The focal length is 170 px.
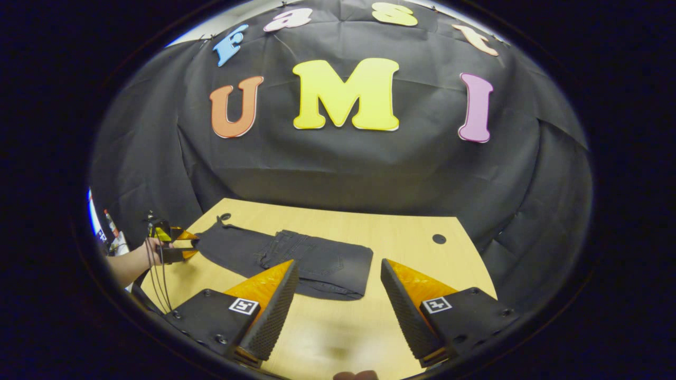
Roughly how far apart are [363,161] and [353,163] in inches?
1.36

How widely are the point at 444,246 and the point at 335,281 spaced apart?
39.8cm

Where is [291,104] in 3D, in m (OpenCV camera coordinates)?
(-0.163, -0.347, 0.488)

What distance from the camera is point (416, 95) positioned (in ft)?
1.393

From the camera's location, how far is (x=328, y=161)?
58.5cm

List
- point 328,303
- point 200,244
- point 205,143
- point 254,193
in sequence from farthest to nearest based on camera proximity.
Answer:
point 254,193 → point 205,143 → point 200,244 → point 328,303

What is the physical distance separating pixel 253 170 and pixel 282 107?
290 millimetres

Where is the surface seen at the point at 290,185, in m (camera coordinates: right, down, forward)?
(-0.194, -0.039, 0.650)

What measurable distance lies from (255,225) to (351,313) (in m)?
0.486

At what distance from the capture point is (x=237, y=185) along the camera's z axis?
0.620m

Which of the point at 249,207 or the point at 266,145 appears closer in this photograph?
the point at 266,145

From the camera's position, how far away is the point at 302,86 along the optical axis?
1.489 ft

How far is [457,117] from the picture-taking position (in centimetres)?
42.4

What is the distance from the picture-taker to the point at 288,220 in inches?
24.79

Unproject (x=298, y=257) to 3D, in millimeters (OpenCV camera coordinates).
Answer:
(-112, 197, 429)

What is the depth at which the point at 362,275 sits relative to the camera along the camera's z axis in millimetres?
385

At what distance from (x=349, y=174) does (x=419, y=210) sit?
336 mm

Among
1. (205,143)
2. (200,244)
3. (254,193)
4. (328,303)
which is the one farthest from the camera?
(254,193)

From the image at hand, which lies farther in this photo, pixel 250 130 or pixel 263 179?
pixel 263 179

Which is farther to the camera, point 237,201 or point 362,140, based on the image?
point 237,201

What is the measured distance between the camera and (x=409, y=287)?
0.297 feet

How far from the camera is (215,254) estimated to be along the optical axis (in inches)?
15.53

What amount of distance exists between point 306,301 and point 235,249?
0.283 metres
